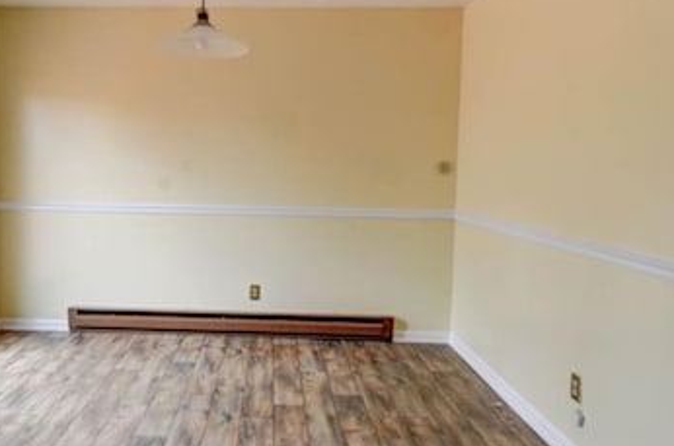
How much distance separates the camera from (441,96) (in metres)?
3.97

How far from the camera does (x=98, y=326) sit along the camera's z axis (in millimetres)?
3729

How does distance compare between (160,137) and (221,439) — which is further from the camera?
(160,137)

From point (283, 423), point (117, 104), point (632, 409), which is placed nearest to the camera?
point (632, 409)

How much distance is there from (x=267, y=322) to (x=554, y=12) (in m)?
2.59

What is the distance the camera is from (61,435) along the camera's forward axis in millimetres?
2293

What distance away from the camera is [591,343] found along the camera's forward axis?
2.42 metres

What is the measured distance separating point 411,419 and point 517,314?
80 centimetres

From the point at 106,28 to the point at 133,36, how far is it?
0.68 ft

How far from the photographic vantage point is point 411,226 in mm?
4046

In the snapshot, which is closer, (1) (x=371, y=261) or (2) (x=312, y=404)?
(2) (x=312, y=404)

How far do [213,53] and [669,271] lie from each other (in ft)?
6.52

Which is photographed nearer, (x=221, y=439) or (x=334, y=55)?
(x=221, y=439)

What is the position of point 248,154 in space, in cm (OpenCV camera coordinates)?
(-67, -50, 383)

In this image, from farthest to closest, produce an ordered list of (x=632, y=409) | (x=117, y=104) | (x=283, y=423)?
(x=117, y=104)
(x=283, y=423)
(x=632, y=409)

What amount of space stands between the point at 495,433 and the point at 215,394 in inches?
55.5

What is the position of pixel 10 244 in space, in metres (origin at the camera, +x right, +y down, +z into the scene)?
(-2.45, 0.16, 3.63)

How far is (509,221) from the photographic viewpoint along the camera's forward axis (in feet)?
10.4

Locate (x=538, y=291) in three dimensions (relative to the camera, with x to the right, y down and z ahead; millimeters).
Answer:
(944, 328, 2843)

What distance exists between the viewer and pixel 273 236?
12.8 ft

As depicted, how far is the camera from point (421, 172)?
401 cm

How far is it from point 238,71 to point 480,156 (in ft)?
5.68

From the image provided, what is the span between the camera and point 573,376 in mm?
2530
